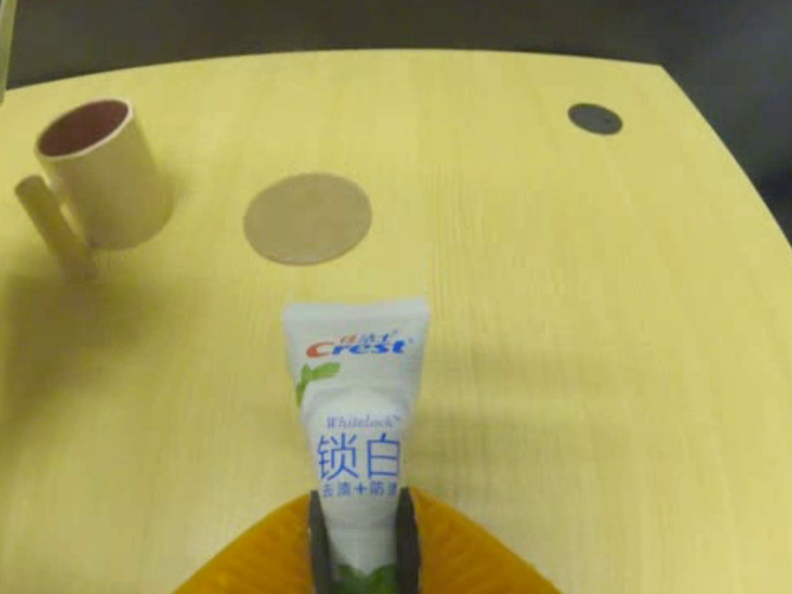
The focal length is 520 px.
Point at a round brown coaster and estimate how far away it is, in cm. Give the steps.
Location: (306, 218)
Edge pixels: (245, 235), (370, 204)
Span in pixels = sqrt((370 - 245)^2 + (235 - 204)^2) = 129 px
Physical span: about 9.5 cm
Distance from the camera = focal length * physical span / span in pixels = 520 * 9.5 / 129 = 38.3 cm
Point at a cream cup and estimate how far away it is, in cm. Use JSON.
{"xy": [103, 171], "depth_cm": 31.3}
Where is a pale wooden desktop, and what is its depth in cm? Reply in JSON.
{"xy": [631, 353], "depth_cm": 29.1}
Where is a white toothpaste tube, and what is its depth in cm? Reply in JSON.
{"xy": [356, 402], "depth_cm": 14.7}
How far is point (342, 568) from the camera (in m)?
0.11
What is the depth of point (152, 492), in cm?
24.6
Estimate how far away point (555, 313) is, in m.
0.32
